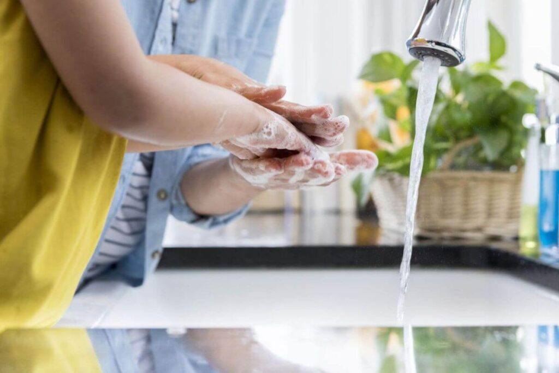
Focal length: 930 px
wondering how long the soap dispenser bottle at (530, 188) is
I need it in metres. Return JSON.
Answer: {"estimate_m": 0.22}
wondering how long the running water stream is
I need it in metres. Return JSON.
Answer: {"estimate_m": 0.27}
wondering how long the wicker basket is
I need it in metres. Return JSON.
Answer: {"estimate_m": 0.22}
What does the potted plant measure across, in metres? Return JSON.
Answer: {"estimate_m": 0.28}
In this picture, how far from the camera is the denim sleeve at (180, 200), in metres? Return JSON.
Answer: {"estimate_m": 1.22}
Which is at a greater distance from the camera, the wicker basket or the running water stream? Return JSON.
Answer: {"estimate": "wicker basket"}
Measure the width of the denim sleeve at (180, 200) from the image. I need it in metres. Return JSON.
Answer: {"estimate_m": 0.11}
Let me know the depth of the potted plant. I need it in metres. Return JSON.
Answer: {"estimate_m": 1.48}
